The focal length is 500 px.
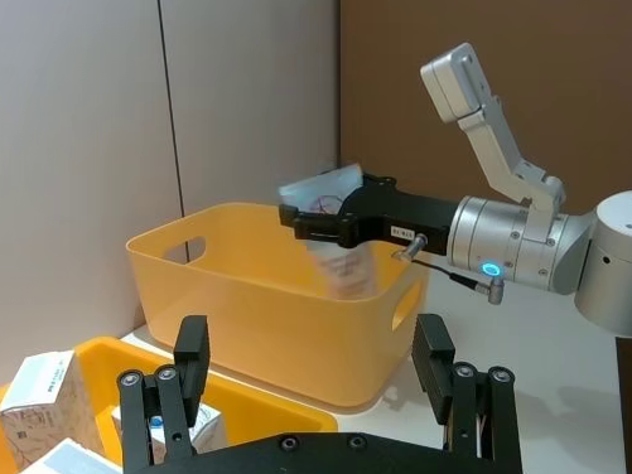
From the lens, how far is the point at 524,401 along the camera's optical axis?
470mm

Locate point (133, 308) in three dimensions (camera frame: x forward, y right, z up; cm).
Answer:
(58.2, -21.8, -8.5)

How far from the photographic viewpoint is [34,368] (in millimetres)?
334

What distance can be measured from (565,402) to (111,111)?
53.2cm

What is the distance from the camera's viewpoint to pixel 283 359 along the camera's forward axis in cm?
45.6

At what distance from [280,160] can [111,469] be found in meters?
0.65

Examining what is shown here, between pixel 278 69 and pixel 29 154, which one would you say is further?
pixel 278 69

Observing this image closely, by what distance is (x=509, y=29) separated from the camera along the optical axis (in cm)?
79.4

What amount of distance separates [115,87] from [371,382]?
1.295 feet

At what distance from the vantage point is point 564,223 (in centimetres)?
34.3

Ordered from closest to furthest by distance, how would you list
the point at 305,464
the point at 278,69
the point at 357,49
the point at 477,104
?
the point at 305,464, the point at 477,104, the point at 278,69, the point at 357,49

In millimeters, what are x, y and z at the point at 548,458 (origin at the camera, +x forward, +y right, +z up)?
(405, 187, -179)

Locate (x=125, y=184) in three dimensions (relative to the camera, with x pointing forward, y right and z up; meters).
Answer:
(0.545, -0.213, 0.059)

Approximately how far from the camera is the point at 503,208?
370 mm

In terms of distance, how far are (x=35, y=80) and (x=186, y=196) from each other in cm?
24.1

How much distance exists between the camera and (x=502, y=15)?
0.79m

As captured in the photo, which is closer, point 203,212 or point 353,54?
point 203,212

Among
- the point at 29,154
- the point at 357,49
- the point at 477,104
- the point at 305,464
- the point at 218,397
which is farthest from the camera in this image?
the point at 357,49

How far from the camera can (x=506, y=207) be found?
372 millimetres

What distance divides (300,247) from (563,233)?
36.0 cm

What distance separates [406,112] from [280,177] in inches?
10.49

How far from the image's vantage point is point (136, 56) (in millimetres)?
532

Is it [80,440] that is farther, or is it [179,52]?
[179,52]
